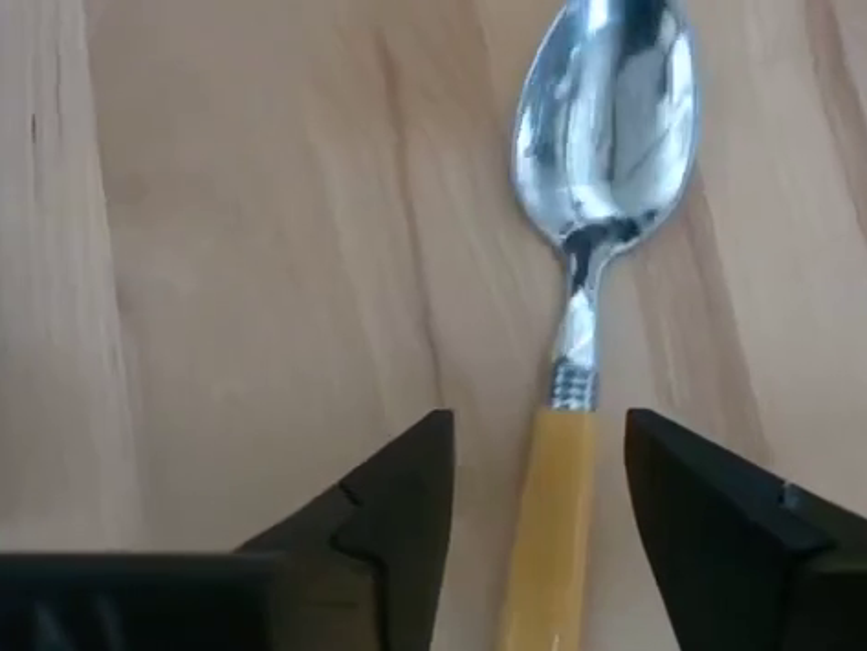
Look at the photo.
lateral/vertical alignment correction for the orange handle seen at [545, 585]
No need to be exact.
0 cm right and 4 cm down should do it.

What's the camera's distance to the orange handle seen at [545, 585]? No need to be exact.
Close to 12 cm.

